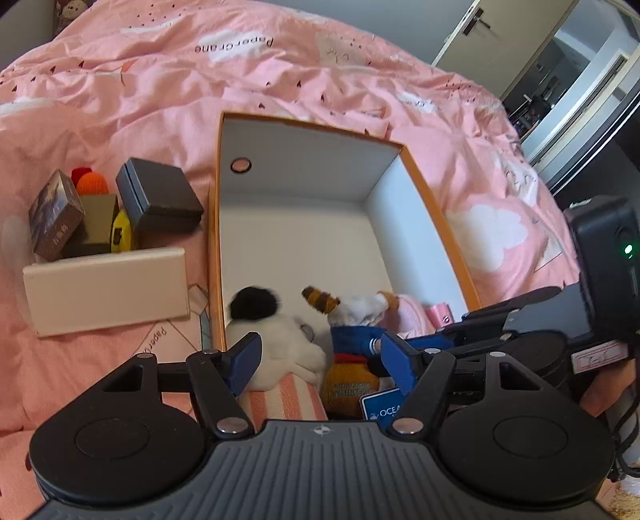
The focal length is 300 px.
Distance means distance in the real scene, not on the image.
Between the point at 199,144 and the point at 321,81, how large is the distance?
0.323 m

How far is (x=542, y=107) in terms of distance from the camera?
6.711ft

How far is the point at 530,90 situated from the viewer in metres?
2.108

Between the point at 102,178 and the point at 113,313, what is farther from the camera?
the point at 102,178

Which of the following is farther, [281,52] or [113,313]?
[281,52]

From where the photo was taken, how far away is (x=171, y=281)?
8.64 inches

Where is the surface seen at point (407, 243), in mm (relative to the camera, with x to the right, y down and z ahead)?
(98, -24, 329)

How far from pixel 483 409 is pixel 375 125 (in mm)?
506

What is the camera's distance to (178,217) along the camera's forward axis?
0.786ft

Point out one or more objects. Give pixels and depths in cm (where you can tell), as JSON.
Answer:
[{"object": "dark grey case", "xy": [160, 198], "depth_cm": 22.4}, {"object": "pink bedcover", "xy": [160, 80], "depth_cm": 34.2}, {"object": "white flat box", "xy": [108, 290], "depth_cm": 19.1}, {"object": "brown patterned carton", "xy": [56, 214]}, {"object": "orange-rimmed box", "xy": [218, 224]}]

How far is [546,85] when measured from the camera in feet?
6.699

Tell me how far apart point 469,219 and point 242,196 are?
0.301m

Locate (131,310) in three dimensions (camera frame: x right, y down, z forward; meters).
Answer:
(-0.154, 0.037, 0.204)

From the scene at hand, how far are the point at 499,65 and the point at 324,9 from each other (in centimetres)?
113.9

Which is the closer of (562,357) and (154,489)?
(154,489)

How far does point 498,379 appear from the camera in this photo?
71 millimetres

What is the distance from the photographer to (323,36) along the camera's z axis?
24.01 inches

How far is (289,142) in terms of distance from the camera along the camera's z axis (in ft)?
0.932
